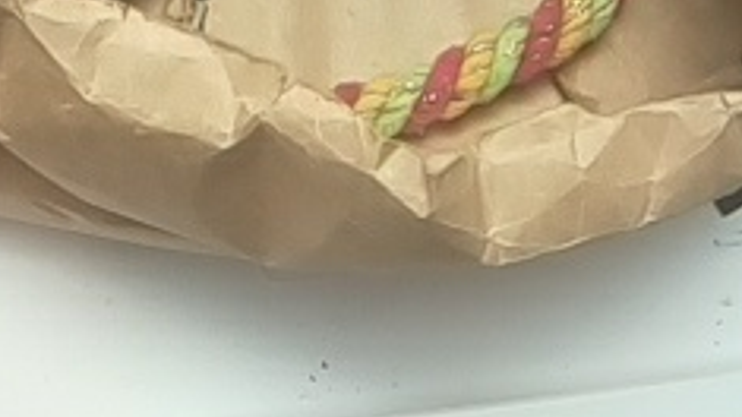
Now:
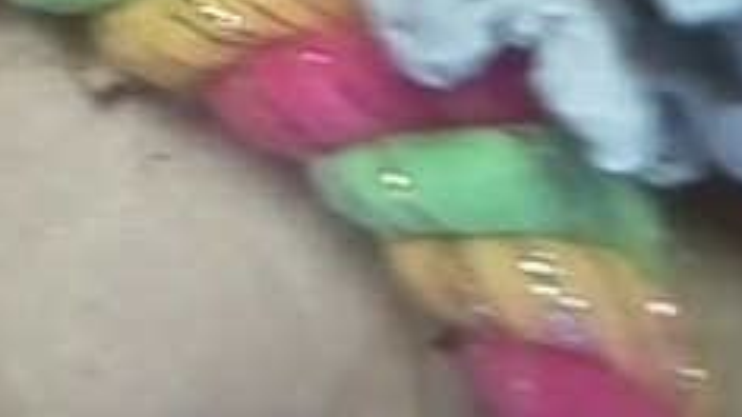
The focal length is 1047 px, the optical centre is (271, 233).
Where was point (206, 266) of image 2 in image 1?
out of view
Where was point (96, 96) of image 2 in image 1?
out of view
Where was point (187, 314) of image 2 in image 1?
out of view
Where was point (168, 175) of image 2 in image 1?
out of view
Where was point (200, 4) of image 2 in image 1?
out of view
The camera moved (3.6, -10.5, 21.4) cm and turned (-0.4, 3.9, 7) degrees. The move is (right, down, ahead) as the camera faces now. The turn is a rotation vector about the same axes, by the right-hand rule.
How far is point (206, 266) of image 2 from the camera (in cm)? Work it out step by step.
Same point in image 1: out of view, so can't triangulate
Depth by eye ≈ 9.1 cm
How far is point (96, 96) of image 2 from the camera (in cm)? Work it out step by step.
Same point in image 1: out of view, so can't triangulate
Depth by eye ≈ 9.1 cm
